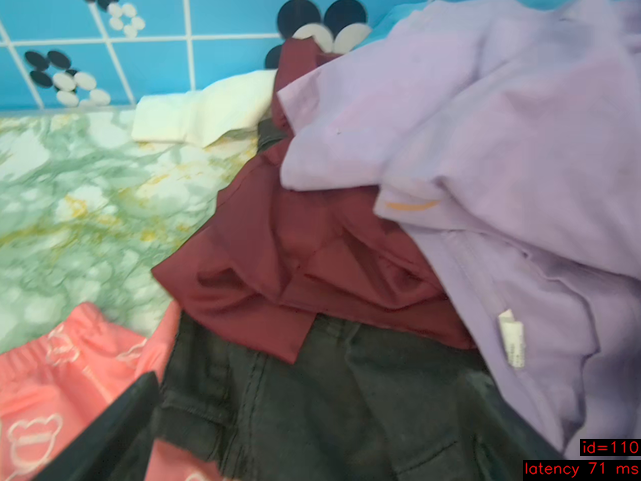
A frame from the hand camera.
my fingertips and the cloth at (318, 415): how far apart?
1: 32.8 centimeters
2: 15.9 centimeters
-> 2
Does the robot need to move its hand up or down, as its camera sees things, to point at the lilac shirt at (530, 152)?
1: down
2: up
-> 2
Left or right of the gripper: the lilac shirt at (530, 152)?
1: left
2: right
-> 2
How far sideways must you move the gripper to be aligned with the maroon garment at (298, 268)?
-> 0.2 centimeters to the left
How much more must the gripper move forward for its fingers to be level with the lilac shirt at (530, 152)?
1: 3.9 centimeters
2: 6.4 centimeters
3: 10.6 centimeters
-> 3
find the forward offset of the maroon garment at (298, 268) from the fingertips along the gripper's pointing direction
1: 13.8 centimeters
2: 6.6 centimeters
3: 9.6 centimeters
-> 1
